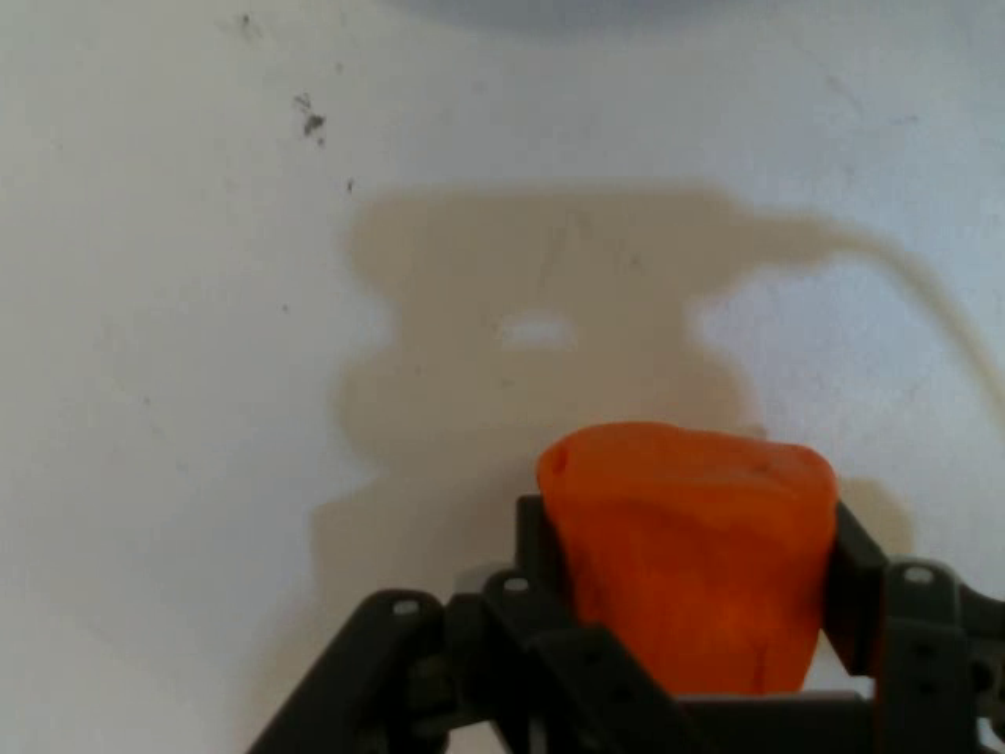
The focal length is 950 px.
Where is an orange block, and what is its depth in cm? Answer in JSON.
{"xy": [696, 534], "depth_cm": 15.8}
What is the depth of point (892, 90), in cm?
22.2
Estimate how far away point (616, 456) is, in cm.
17.5
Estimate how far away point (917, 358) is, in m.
0.226
